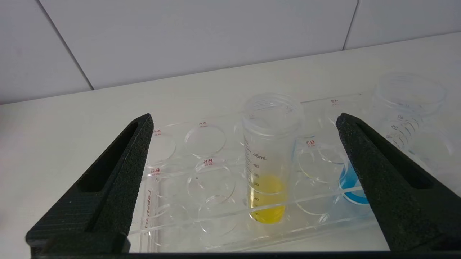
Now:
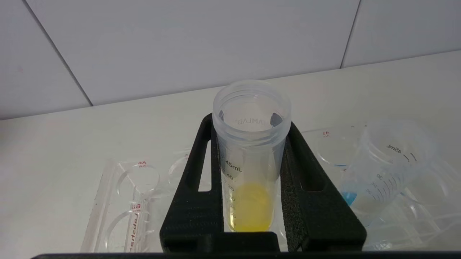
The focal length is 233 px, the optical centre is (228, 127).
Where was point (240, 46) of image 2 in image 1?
[245, 27]
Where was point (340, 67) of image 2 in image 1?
[343, 49]
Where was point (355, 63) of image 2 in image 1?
[356, 45]
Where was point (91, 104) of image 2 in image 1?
[92, 88]
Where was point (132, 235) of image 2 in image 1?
[147, 211]
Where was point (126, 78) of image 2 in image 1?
[129, 60]
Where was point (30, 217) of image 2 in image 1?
[40, 197]
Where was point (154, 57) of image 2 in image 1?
[159, 38]
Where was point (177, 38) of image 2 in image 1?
[182, 18]
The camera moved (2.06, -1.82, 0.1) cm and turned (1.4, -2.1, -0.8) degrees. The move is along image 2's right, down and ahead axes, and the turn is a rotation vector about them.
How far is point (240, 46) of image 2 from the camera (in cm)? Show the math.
Match in image 1: (245, 27)
Lens distortion: small
Without the rotation = (245, 27) rotated by (-1.4, 2.1, 0.8) degrees = (255, 34)
Disparity in x = 255 - 240 = 15 px
Pixels from centre = 255 - 228 = 27 px
Depth = (focal length * move right - pixels from centre * move ahead) / disparity = (233 * 2.06 - 27 * 0.1) / 15 = (479.98 - 2.7) / 15 = 477.28 / 15 = 31.8 cm
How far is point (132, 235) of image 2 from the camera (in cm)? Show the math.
Match in image 1: (147, 211)
Lens distortion: small
Without the rotation = (147, 211) rotated by (-1.4, 2.1, 0.8) degrees = (155, 215)
Disparity in x = 155 - 132 = 23 px
Pixels from centre = 155 - 228 = -73 px
Depth = (focal length * move right - pixels from centre * move ahead) / disparity = (233 * 2.06 - (-73) * 0.1) / 23 = (479.98 - (-7.3)) / 23 = 487.28 / 23 = 21.2 cm
